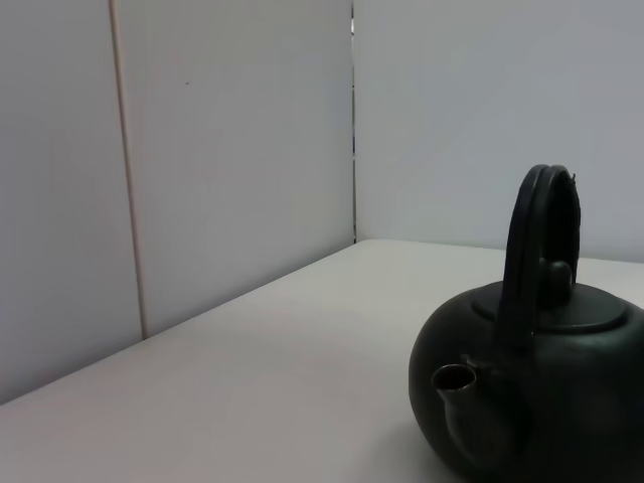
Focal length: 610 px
(1) which of the surface at (473,162) and the surface at (593,372) does the camera see from farther away
Solution: The surface at (473,162) sits farther back.
(2) Which is at a greater distance from the camera, the surface at (539,63) or the surface at (269,397)?
Solution: The farther one is the surface at (539,63).
(3) Can you tell how far the surface at (78,115) is from the camera?
Solution: The camera is 445 mm from the surface at (78,115).
(4) camera to the surface at (435,35) distance pls
Solution: About 740 mm.
(5) So how far away from us is the surface at (325,323) in this picture?
Solution: About 540 mm from the camera.
(6) how far between the surface at (593,372) and the surface at (78,115)
Solution: Roughly 371 mm in a straight line.
(7) how far is it the surface at (325,323) to the surface at (473,162)
Solution: Estimated: 332 mm.
